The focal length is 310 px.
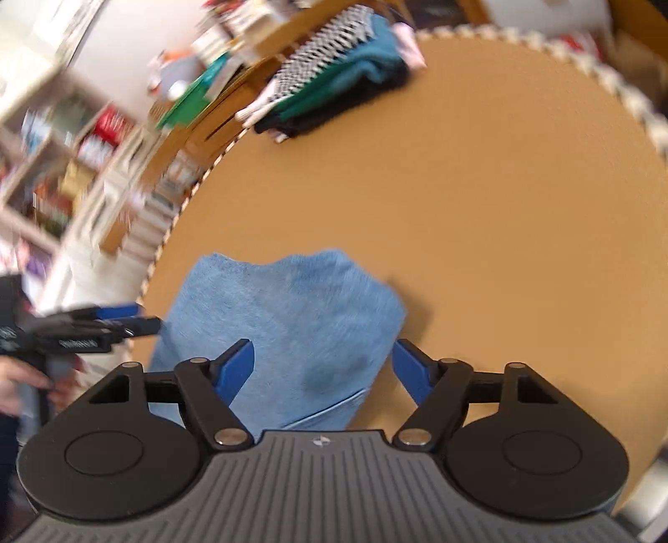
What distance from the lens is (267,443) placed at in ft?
0.184

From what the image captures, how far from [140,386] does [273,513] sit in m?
0.054

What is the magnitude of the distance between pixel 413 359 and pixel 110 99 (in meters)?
2.026

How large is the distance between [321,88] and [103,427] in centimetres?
45.0

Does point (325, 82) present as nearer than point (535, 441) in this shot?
No

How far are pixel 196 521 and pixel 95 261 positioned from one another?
1.394 meters

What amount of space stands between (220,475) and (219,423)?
0.017 meters

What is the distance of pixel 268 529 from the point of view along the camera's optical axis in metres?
0.035

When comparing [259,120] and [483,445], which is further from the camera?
[259,120]

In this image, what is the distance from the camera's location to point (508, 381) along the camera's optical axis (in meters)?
0.078

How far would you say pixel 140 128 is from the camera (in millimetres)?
1300

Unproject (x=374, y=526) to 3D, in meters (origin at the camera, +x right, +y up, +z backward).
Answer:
(0.006, -0.037, -0.037)

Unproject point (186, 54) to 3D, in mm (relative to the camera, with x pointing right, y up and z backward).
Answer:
(-659, 999, -974)

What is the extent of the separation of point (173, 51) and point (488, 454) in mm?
1680

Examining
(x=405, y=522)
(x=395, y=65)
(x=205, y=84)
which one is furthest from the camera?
(x=205, y=84)

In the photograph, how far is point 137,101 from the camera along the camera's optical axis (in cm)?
125.7

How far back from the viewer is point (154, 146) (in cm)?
134.9

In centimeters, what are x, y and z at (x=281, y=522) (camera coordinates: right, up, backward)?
(-0.9, -3.7, -3.7)

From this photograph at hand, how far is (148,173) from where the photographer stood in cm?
84.8

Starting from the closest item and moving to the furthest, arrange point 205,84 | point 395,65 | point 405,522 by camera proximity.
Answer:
1. point 405,522
2. point 395,65
3. point 205,84

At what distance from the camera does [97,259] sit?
1.022 meters

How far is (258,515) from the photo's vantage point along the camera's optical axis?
38 millimetres

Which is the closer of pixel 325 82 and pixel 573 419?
pixel 573 419
